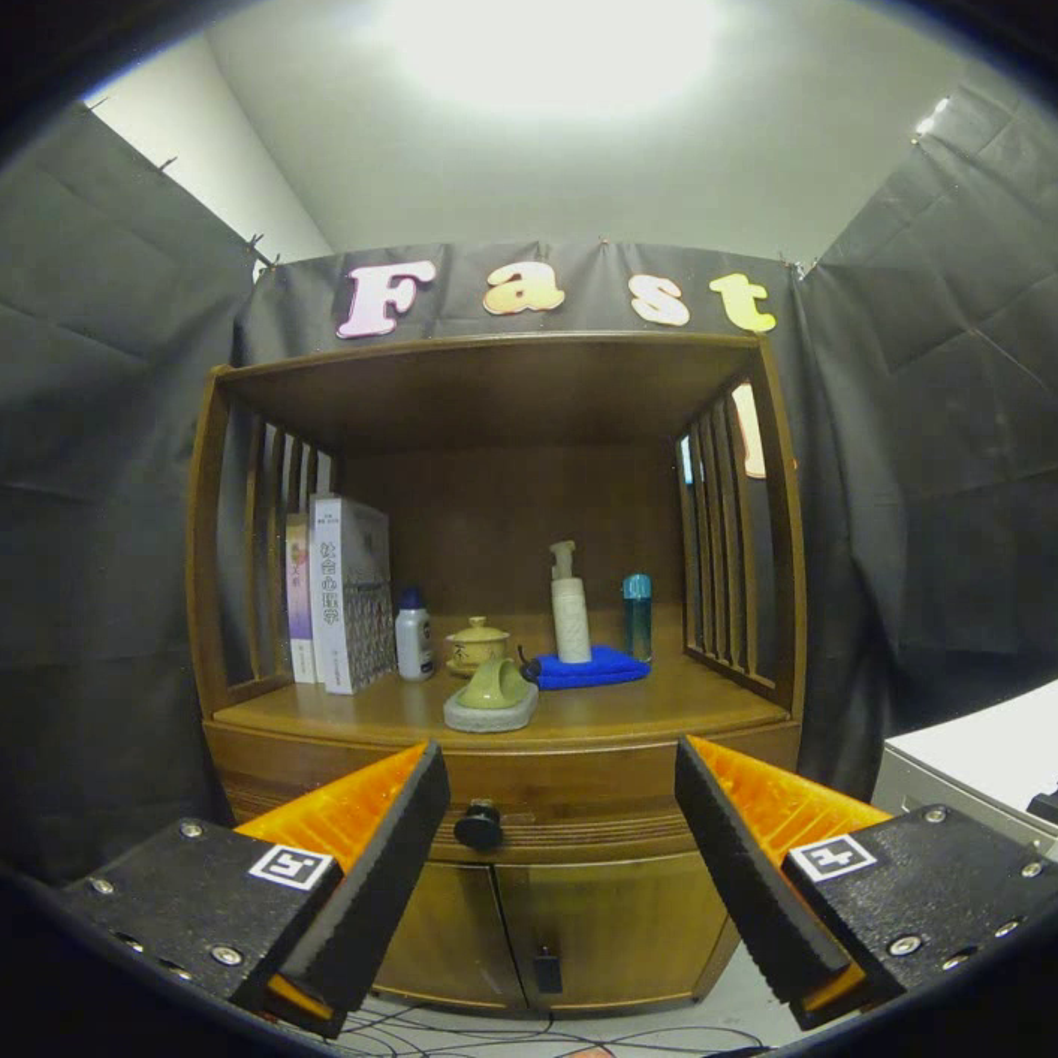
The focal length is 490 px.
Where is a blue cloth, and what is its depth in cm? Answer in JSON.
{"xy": [615, 666], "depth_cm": 54.0}
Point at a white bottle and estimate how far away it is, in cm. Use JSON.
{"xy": [569, 588], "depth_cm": 61.9}
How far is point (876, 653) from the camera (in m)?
0.952
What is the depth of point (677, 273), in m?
1.366
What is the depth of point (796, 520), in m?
0.357
